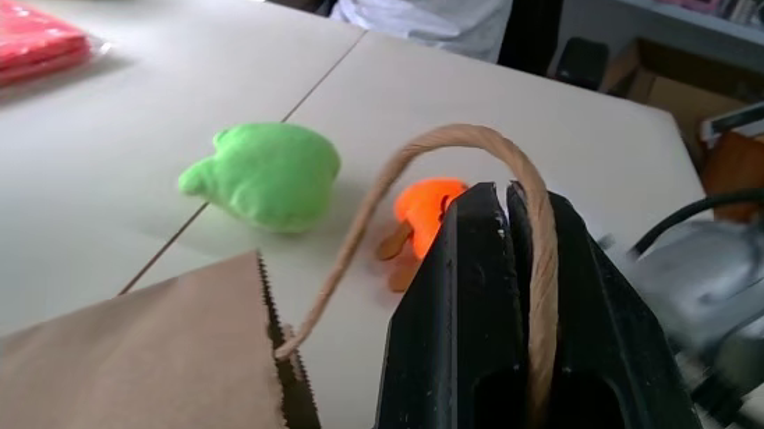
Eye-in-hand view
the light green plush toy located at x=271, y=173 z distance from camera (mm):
323
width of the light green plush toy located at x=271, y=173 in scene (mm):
75
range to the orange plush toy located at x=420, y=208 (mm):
342
